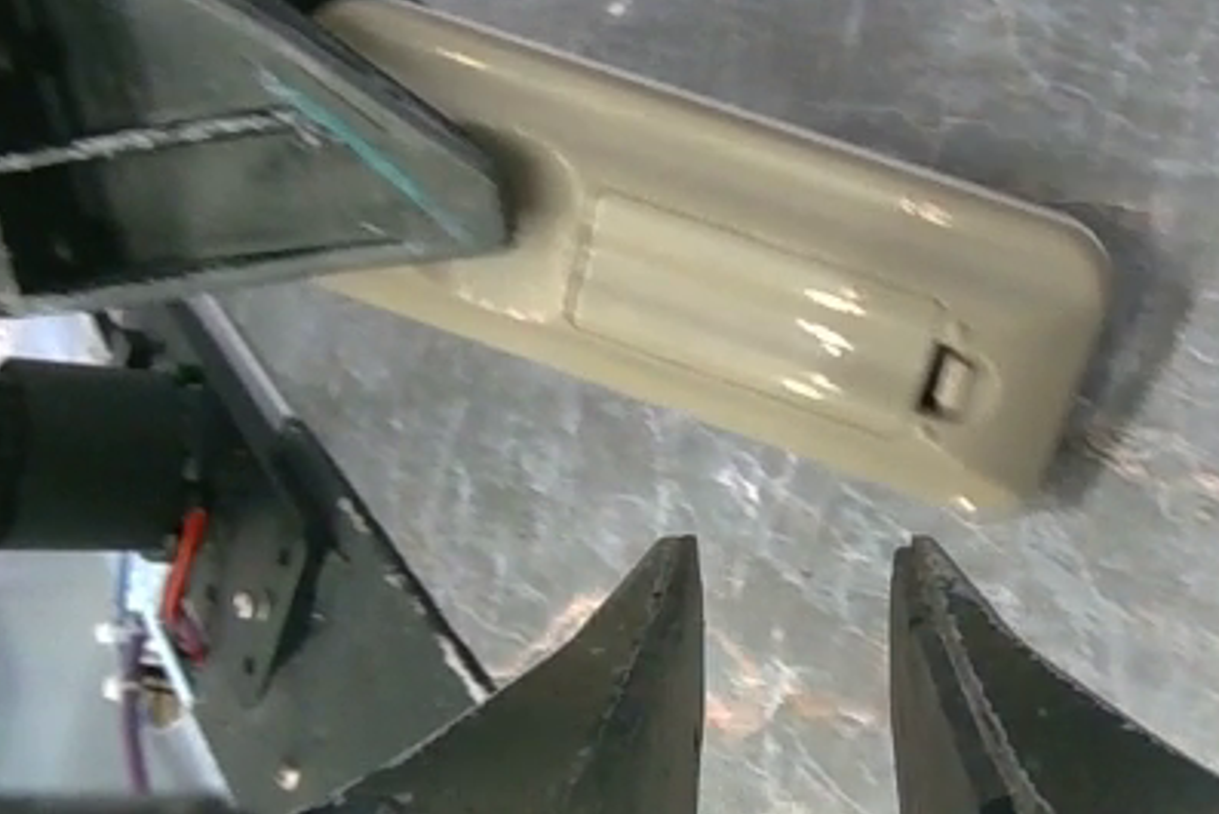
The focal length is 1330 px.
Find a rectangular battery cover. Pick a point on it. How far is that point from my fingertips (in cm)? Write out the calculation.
Where the fingertips would meet: at (796, 562), depth ≈ 15.0 cm
Rectangular battery cover: at (763, 314), depth ≈ 19.8 cm
Ahead = object depth − fingertip depth = 19.8 − 15.0 = 4.8 cm
Right of the fingertips ≈ -0.5 cm
Down from the fingertips ≈ -3.1 cm
Distance = √(ahead² + right² + down²) = √(4.8² + (-0.5)² + (-3.1)²) = 5.7 cm
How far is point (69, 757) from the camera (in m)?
0.547
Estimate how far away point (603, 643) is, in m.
0.110
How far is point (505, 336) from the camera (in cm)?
21.1
